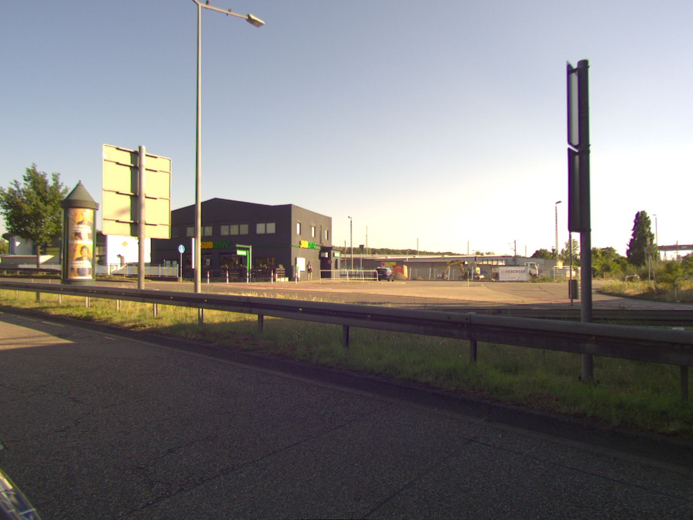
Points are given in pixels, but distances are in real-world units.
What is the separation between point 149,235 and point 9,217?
105ft

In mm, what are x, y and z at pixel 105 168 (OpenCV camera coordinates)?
(-8283, -3047, 14546)

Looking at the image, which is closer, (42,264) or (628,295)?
(628,295)

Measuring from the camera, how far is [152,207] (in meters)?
15.9

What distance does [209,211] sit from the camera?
149ft

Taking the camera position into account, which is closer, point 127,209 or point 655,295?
point 127,209

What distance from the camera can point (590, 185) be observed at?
483cm

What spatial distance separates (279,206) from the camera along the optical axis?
1670 inches

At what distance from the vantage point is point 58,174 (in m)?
39.4

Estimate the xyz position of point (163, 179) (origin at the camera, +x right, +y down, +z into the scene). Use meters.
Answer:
(-6.97, -2.98, 16.25)

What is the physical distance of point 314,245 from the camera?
46.9 metres

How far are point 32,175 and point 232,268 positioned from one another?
21.0m

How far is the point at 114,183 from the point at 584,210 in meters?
14.7

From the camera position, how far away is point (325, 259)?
4895 cm

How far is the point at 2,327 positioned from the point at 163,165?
801cm

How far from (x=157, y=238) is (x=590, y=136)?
14.9 m

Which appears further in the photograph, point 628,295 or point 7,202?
point 7,202

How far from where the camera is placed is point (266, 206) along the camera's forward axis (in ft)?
141

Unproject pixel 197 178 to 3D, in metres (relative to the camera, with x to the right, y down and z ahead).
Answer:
(-4.67, -2.46, 13.36)

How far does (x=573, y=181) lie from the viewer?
479 centimetres

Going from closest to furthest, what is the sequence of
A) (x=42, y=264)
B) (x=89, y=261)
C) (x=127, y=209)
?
1. (x=127, y=209)
2. (x=89, y=261)
3. (x=42, y=264)

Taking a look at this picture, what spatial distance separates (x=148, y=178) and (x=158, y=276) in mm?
22445

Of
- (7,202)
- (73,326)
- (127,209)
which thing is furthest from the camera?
(7,202)
